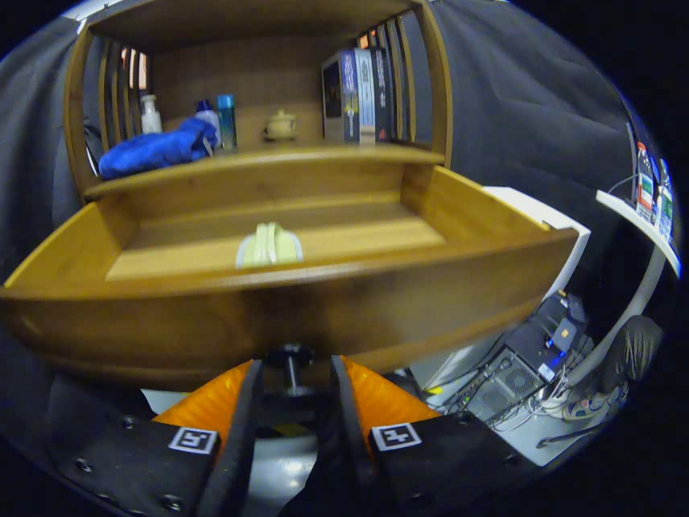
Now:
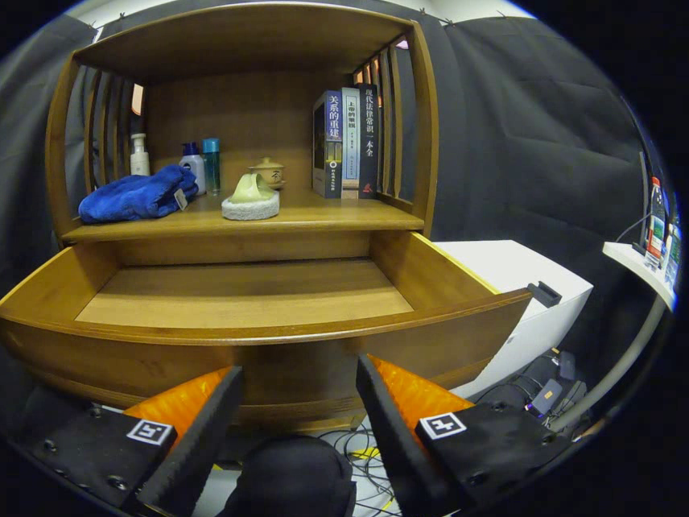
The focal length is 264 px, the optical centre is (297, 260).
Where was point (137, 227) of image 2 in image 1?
[169, 172]
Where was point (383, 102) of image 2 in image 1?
[393, 62]
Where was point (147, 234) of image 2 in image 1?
[187, 175]
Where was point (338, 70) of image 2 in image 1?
[343, 35]
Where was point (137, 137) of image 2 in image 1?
[147, 99]
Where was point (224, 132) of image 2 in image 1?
[234, 91]
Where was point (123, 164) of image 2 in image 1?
[135, 127]
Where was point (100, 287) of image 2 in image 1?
[124, 246]
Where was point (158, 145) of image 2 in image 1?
[167, 108]
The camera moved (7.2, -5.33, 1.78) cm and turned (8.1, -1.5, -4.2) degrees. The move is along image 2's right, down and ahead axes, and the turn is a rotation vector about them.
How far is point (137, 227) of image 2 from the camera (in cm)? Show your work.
Same point in image 1: (169, 172)
Lens distortion: too large to triangulate
Estimated depth ≈ 32.4 cm
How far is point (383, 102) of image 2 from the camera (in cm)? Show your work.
Same point in image 1: (393, 62)
Lens distortion: too large to triangulate
Estimated depth ≈ 39.3 cm
